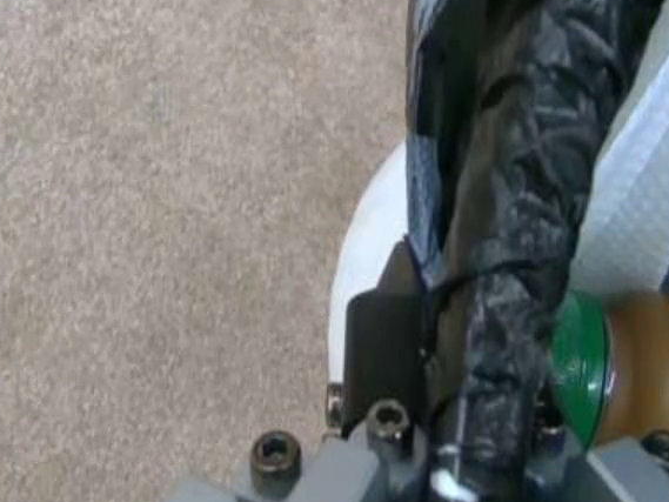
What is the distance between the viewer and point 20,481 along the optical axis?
13.81 inches

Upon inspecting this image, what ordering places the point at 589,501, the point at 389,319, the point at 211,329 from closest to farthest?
1. the point at 589,501
2. the point at 389,319
3. the point at 211,329

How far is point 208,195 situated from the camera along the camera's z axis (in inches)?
17.11

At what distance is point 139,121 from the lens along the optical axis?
0.429 m

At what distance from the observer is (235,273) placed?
1.403 feet

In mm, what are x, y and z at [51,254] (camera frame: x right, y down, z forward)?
(-184, 2, 388)

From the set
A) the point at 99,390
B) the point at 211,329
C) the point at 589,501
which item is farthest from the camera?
the point at 211,329

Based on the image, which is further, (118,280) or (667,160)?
(118,280)

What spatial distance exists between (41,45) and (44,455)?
0.212 m

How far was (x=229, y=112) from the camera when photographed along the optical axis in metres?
0.457

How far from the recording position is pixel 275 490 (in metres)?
0.093

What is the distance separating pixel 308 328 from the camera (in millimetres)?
436

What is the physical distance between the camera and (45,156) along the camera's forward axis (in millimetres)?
402

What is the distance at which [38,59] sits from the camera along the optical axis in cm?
41.6

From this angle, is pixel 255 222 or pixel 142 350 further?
pixel 255 222

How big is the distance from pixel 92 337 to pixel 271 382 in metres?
0.120

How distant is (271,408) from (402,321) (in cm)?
31.3

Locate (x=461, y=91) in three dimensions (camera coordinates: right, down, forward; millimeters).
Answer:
(23, -21, 101)

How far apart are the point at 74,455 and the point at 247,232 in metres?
0.161

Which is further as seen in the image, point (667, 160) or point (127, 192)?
point (127, 192)

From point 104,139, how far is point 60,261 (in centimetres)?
7.3

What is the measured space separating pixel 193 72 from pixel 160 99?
0.031m

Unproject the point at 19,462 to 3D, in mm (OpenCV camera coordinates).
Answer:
(-188, 95, 353)
